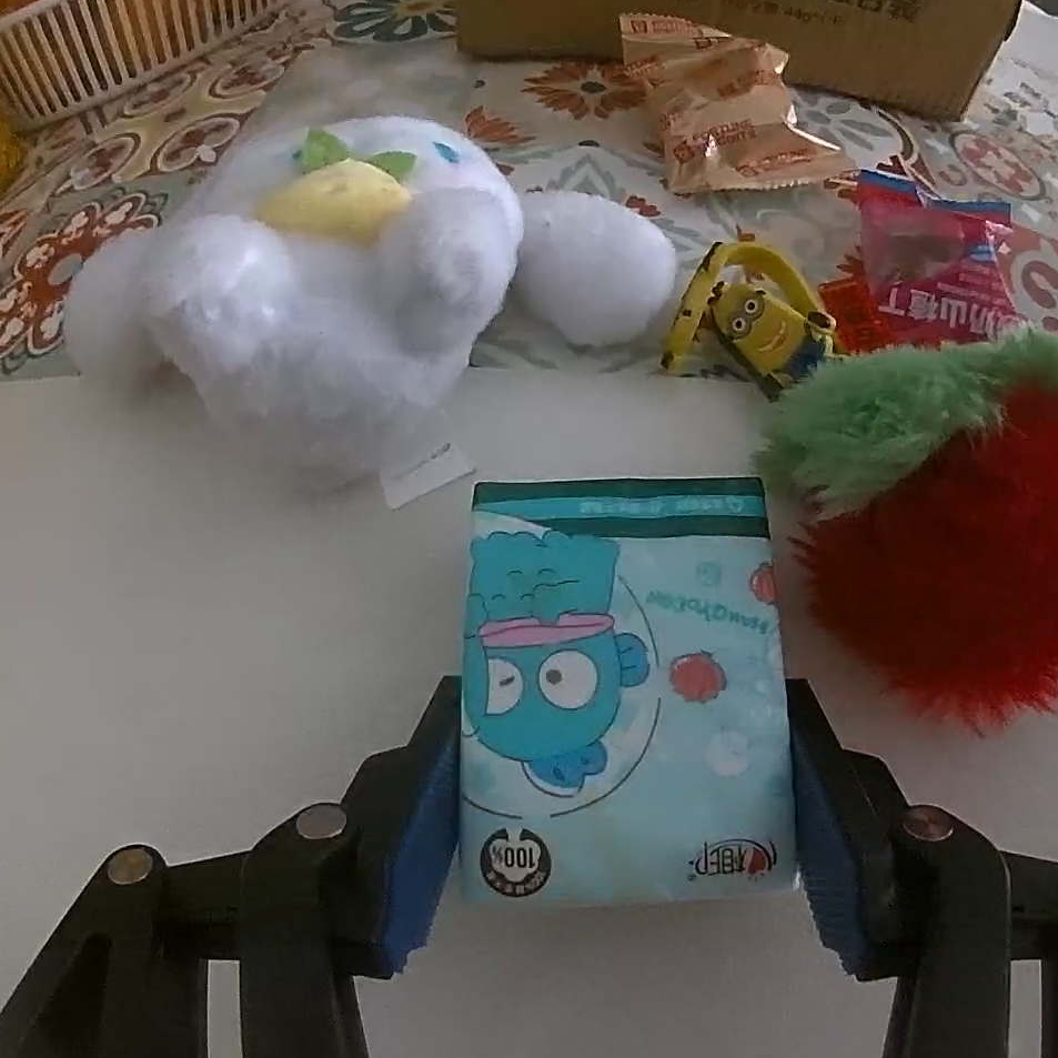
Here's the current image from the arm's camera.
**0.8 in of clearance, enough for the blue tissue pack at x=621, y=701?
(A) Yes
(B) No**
(B) No

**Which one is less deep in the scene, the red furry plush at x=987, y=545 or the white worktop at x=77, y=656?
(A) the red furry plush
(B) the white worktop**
(A) the red furry plush

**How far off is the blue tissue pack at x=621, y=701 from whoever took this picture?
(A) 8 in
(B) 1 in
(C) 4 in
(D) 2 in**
(C) 4 in

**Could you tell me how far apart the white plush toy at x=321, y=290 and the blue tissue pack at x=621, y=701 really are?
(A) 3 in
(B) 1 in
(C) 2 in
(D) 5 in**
(A) 3 in

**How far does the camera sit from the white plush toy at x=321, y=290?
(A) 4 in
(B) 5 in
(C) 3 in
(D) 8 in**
(A) 4 in

